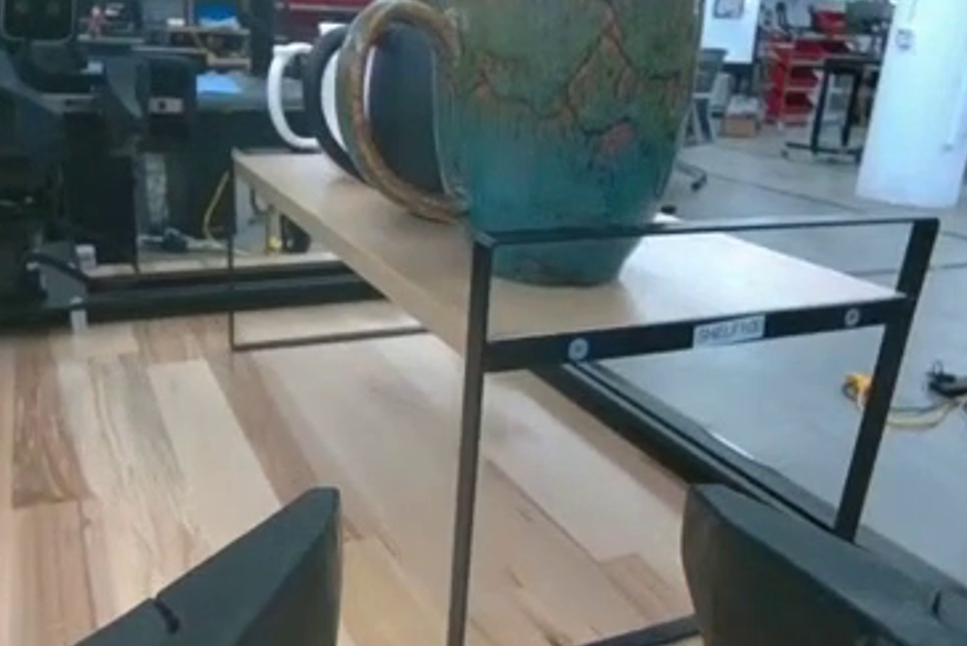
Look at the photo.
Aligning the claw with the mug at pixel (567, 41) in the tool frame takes 1.4 in to the right and 2.2 in up.
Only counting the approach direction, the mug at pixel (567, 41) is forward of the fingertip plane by 8.4 in.
